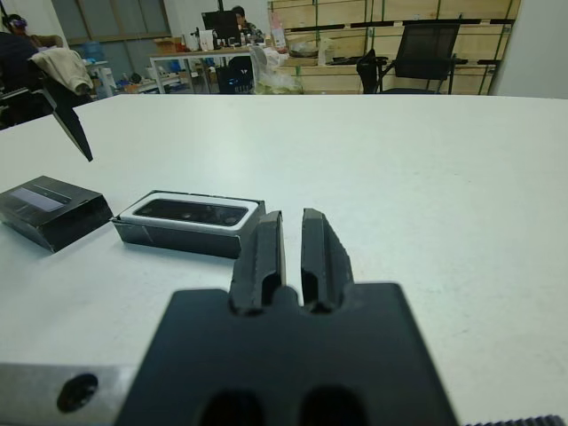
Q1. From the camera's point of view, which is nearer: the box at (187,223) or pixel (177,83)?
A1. the box at (187,223)

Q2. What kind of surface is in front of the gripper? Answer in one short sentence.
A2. It is a smooth white tabletop.

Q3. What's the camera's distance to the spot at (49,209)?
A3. approximately 21.1cm

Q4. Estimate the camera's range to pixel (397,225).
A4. approximately 21.0cm

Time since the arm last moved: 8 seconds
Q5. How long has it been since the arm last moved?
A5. 8 seconds

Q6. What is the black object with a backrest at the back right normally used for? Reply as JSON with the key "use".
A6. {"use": "sitting on"}

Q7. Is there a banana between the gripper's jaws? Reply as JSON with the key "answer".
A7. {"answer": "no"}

